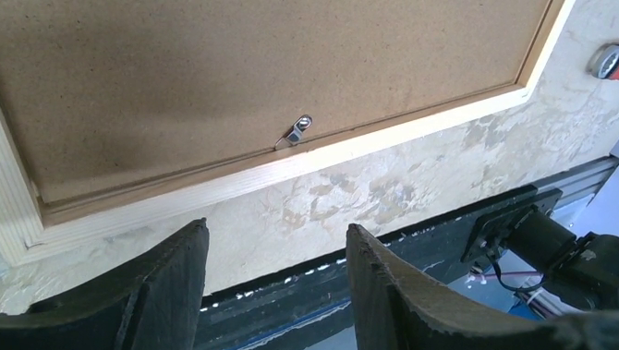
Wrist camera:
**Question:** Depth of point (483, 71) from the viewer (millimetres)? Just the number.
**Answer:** 260

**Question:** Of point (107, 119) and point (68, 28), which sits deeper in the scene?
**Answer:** point (107, 119)

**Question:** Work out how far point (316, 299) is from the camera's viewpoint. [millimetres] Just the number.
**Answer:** 343

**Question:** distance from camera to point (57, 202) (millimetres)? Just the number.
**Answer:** 147

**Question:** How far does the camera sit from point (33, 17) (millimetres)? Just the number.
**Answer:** 112

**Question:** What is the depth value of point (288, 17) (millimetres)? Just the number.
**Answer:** 157

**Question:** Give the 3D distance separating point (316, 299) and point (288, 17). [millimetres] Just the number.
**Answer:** 253

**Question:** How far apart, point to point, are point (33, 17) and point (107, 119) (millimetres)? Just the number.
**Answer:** 39

